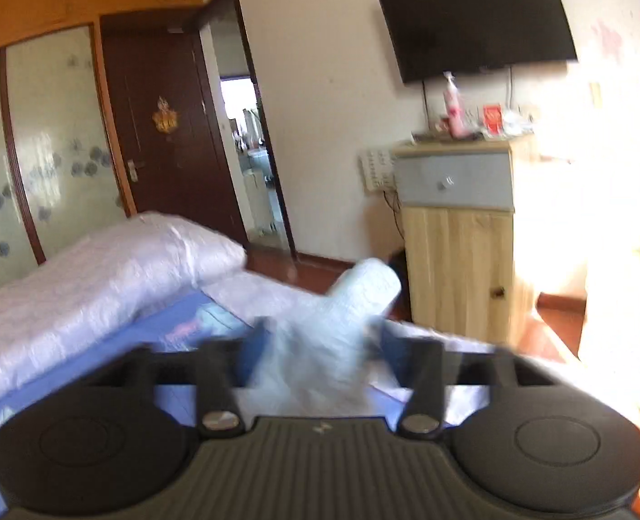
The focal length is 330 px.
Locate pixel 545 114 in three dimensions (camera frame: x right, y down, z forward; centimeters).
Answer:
(76.2, -48.0, 87.9)

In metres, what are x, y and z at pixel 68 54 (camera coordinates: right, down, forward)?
(-1.543, -1.234, 1.340)

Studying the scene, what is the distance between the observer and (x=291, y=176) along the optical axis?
1.950 meters

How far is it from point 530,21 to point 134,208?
7.158 ft

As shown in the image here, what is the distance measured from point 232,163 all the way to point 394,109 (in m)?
1.652

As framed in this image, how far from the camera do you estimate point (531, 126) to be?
2.899ft

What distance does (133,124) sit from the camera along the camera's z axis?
1919mm

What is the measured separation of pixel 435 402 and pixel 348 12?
1.625m

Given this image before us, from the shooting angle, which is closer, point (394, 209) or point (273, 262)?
point (394, 209)

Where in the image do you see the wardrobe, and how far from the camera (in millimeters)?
(55,152), 1446 millimeters

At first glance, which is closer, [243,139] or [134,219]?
[134,219]

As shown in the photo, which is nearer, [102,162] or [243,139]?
[102,162]

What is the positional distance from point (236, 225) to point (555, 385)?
276.0cm

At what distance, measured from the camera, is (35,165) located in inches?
53.94

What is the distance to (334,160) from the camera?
65.51 inches

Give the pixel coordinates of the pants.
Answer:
(345, 315)

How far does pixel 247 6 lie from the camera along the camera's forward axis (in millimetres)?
1592

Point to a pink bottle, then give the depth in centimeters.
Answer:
(453,109), 96.1 centimeters

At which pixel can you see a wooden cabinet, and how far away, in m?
[458,261], 0.936 m

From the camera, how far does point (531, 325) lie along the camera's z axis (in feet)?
3.451

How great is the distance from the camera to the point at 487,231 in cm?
83.0
